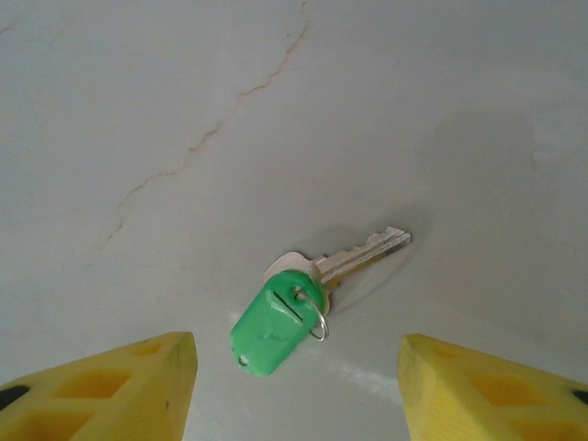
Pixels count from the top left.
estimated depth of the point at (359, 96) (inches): 4.2
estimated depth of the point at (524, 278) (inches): 3.8
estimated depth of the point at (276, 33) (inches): 4.5
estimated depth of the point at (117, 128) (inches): 5.9
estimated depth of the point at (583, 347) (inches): 3.7
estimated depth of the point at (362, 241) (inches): 4.5
